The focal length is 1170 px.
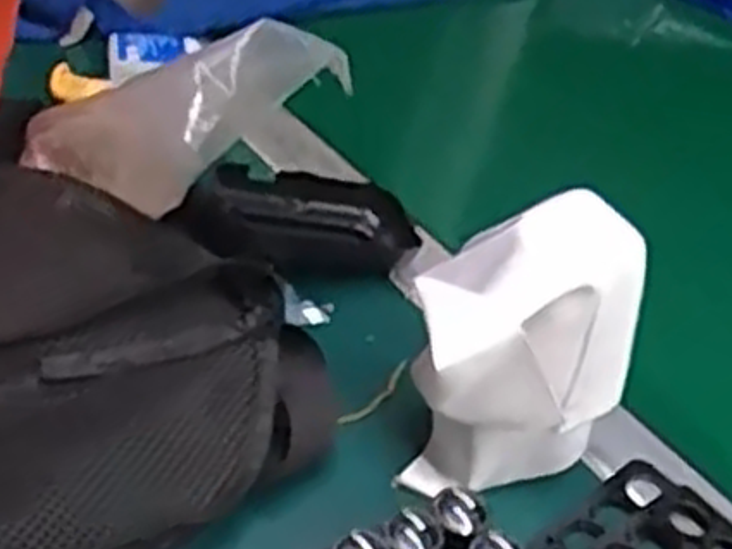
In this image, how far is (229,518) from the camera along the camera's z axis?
461mm

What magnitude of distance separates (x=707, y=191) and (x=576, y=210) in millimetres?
646

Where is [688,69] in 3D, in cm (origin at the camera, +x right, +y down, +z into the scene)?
(26.1, -16.4, 99.1)

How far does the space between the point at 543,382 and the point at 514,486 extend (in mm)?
68

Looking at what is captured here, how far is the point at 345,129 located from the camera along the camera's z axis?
1.149m

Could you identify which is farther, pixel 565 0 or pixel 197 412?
pixel 565 0

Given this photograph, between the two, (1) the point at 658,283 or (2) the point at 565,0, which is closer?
(2) the point at 565,0

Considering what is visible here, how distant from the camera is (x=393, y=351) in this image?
0.578 m

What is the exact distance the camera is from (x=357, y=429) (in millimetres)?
532

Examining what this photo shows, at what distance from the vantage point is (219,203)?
58.5 cm

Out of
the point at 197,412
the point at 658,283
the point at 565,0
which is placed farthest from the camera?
the point at 658,283

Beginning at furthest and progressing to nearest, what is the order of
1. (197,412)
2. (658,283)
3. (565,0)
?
(658,283) > (565,0) > (197,412)

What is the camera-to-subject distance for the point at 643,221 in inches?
44.74

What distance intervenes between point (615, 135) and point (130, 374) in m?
0.702

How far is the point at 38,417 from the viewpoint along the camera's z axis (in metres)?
0.481

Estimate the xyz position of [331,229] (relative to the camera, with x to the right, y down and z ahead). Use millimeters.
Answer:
(-19, -22, 613)

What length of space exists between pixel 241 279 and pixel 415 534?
0.157 metres

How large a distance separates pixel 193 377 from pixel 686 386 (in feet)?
2.700

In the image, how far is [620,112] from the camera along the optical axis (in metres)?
1.065

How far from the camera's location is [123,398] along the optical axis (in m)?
0.485

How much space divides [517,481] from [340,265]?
0.505 feet

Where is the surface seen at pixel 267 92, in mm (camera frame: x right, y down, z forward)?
(-47, -85, 565)
